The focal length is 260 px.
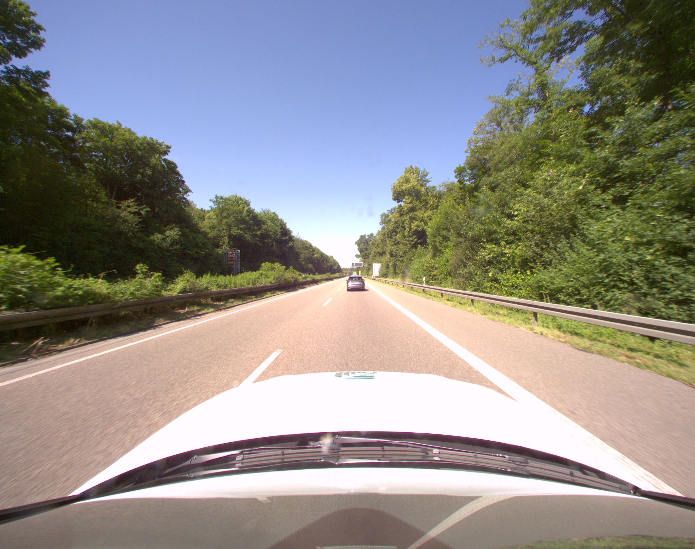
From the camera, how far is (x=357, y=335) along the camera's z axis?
259 inches

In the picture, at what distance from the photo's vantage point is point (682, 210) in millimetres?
6569

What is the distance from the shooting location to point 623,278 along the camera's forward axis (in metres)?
7.00

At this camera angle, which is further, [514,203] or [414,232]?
[414,232]

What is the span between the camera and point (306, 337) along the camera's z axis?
6.48 meters

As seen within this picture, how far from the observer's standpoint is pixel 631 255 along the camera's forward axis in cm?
686

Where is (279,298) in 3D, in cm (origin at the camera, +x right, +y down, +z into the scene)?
(-493, 172, 1763)

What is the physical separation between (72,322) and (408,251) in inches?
1518

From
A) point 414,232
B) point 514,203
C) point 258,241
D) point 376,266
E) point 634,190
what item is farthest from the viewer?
point 376,266

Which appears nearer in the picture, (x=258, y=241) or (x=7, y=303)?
(x=7, y=303)

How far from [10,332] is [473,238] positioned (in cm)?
1861

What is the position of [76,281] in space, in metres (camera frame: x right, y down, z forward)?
(-6.79, 0.20, 6.40)

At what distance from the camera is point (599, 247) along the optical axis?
7543 mm

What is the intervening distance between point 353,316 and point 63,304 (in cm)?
767

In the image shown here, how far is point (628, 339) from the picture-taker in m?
5.65

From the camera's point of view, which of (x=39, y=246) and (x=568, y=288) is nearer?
(x=568, y=288)

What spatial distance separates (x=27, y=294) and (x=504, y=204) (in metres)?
18.5

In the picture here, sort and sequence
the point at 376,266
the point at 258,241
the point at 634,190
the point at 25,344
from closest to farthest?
the point at 25,344
the point at 634,190
the point at 258,241
the point at 376,266

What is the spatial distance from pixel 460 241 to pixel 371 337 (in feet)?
45.6

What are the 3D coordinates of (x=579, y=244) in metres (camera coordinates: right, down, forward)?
(7.77, -0.96, 8.90)

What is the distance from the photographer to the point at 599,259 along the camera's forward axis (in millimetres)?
7603

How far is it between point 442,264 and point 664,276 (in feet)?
51.2

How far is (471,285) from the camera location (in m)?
15.2
